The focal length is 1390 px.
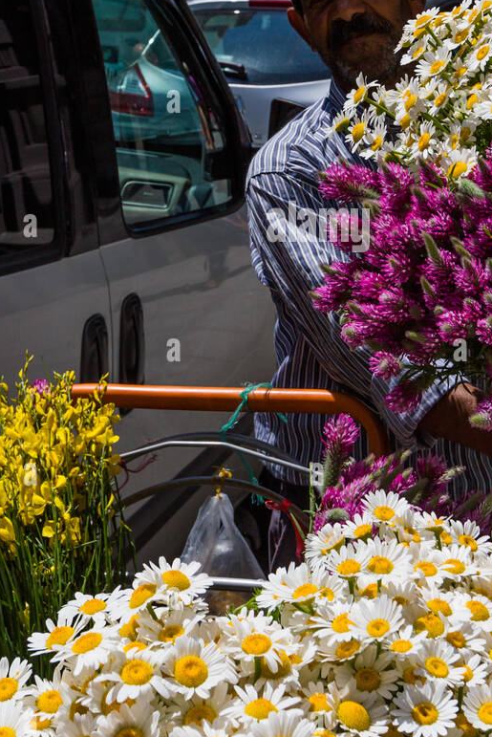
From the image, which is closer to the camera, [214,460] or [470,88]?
[470,88]

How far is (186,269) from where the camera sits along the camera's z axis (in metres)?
3.81

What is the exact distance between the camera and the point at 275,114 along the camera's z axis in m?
3.80

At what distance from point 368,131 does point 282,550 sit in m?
0.77

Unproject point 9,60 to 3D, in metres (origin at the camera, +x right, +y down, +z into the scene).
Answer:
(-0.51, -0.67, 3.00)

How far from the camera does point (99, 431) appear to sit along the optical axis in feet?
5.50

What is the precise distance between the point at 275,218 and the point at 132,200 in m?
1.59

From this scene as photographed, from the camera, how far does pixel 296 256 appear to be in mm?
2111

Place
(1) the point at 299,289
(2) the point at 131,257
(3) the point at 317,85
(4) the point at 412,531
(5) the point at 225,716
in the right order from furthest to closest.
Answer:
(3) the point at 317,85, (2) the point at 131,257, (1) the point at 299,289, (4) the point at 412,531, (5) the point at 225,716

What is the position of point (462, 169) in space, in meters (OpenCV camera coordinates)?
(0.25, -0.23, 1.56)

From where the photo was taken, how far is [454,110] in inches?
67.1

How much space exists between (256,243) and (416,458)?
1.86 feet

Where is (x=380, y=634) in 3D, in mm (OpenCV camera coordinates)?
(126, 248, 1314)

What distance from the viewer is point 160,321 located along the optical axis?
360 centimetres

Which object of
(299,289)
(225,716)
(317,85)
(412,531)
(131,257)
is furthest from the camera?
(317,85)

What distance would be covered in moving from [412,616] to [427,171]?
527mm

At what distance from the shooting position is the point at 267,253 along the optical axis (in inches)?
87.0

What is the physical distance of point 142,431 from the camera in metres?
3.51

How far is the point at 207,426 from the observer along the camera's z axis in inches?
163

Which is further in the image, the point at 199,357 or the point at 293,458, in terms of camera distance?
the point at 199,357

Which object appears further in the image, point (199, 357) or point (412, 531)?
point (199, 357)

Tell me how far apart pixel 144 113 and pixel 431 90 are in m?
2.40

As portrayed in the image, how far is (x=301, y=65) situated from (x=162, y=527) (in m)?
8.46
